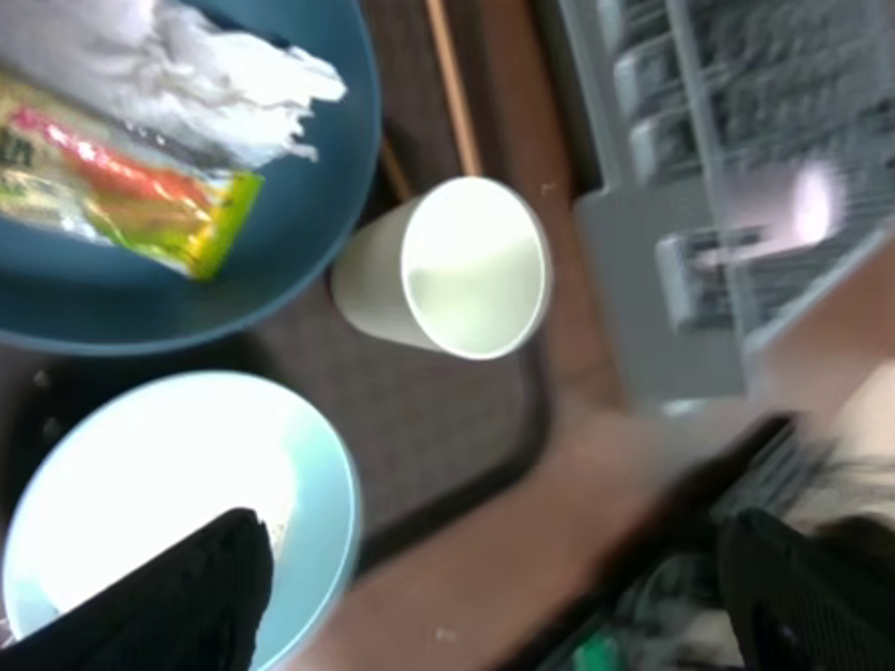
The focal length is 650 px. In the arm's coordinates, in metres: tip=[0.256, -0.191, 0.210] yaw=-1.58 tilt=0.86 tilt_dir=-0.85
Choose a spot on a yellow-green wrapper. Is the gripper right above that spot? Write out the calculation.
Yellow-green wrapper: pixel (14, 153)
Where the gripper would land: (147, 428)
Error right in the picture: about -0.048 m
Error up in the picture: about 0.096 m
Picture right, in the arm's axes = (cos(yaw), sin(yaw)) = (cos(-1.58), sin(-1.58)) = (-0.009, -1.000)
Picture up, in the arm's axes = (-sin(yaw), cos(yaw)) = (1.000, -0.009)
Move = error right * picture right + error up * picture up = -0.048 * (-0.009, -1.000) + 0.096 * (1.000, -0.009) = (0.096, 0.047) m
New position = tip + move = (0.256, -0.191) + (0.096, 0.047) = (0.352, -0.144) m
Distance to move = sqrt(0.096^2 + 0.047^2) = 0.107 m
Lined up (within 0.02 m)? 0.107 >= 0.02, so no
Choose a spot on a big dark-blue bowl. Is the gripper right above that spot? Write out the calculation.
Big dark-blue bowl: pixel (40, 291)
Where the gripper would land: (147, 428)
Error right in the picture: about -0.037 m
Error up in the picture: about 0.050 m
Picture right, in the arm's axes = (cos(yaw), sin(yaw)) = (cos(-1.58), sin(-1.58)) = (-0.009, -1.000)
Picture up, in the arm's axes = (-sin(yaw), cos(yaw)) = (1.000, -0.009)
Move = error right * picture right + error up * picture up = -0.037 * (-0.009, -1.000) + 0.050 * (1.000, -0.009) = (0.050, 0.037) m
New position = tip + move = (0.256, -0.191) + (0.050, 0.037) = (0.306, -0.154) m
Distance to move = sqrt(0.050^2 + 0.037^2) = 0.062 m
Lined up (within 0.02 m)? 0.062 >= 0.02, so no
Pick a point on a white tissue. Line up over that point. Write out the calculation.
White tissue: pixel (98, 36)
Where the gripper would land: (147, 428)
Error right in the picture: about -0.026 m
Error up in the picture: about 0.143 m
Picture right, in the arm's axes = (cos(yaw), sin(yaw)) = (cos(-1.58), sin(-1.58)) = (-0.009, -1.000)
Picture up, in the arm's axes = (-sin(yaw), cos(yaw)) = (1.000, -0.009)
Move = error right * picture right + error up * picture up = -0.026 * (-0.009, -1.000) + 0.143 * (1.000, -0.009) = (0.143, 0.025) m
New position = tip + move = (0.256, -0.191) + (0.143, 0.025) = (0.399, -0.166) m
Distance to move = sqrt(0.143^2 + 0.025^2) = 0.145 m
Lined up before moving (within 0.02 m)? 0.145 >= 0.02, so no
